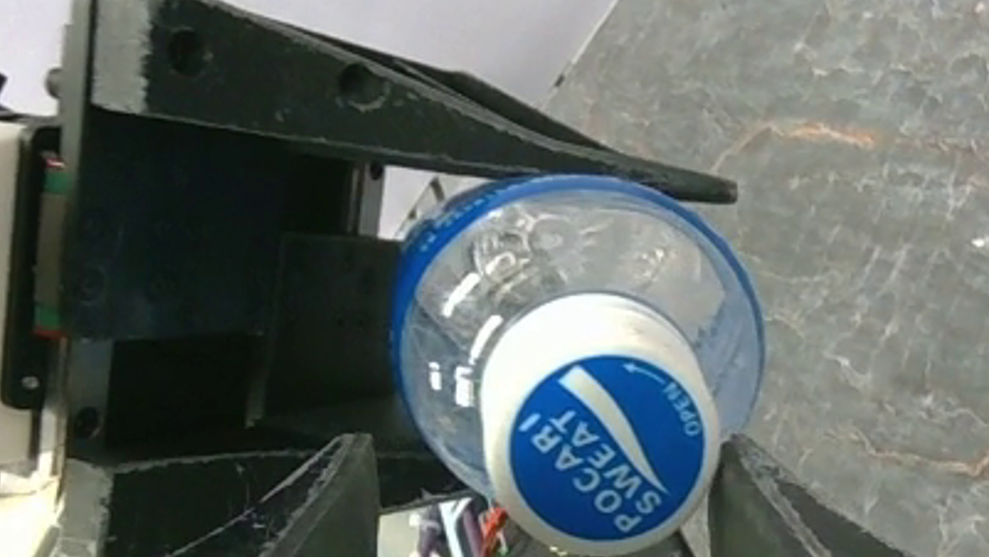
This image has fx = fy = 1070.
How much jaw opening does the white cap require?
Answer:
2.8 cm.
What depth does the camera see the blue-labelled bottle at?
Answer:
13.5 cm.
How far does the camera sit from the white cap?
Answer:
12.9 cm.
